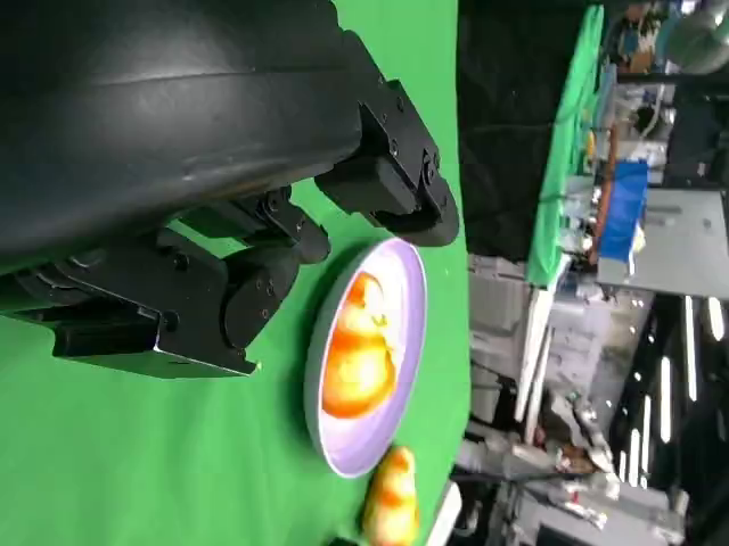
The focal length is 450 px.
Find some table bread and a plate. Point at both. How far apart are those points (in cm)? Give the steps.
Table bread: pixel (390, 513), depth ≈ 43.9 cm
Plate: pixel (343, 449), depth ≈ 36.7 cm
Offset across the image ≈ 10.1 cm
Depth offset = 43.9 − 36.7 = 7.2 cm
Distance = √(offset across the image² + depth offset²) = √(10.1² + 7.2²) = 12.4 cm
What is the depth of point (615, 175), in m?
1.061
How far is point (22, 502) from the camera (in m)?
0.156
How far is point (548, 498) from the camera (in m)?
2.426
